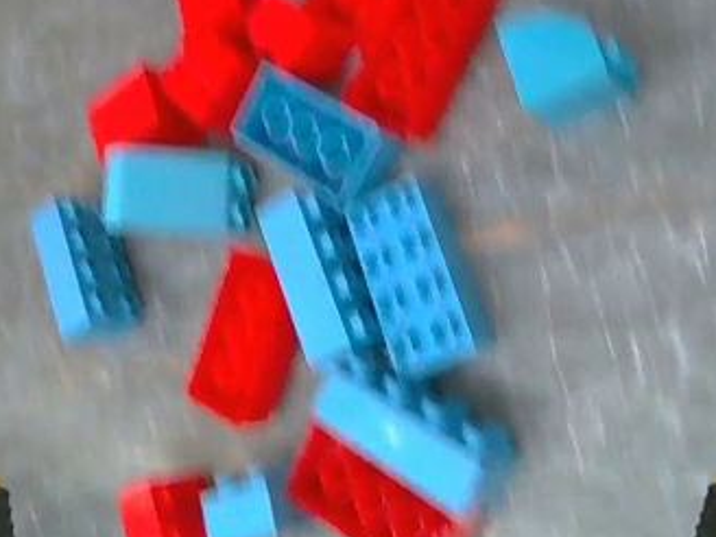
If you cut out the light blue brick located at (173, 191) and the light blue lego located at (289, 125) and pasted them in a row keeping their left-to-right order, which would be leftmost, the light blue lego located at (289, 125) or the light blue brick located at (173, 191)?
The light blue brick
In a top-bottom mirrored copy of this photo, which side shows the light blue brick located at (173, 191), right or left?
Left
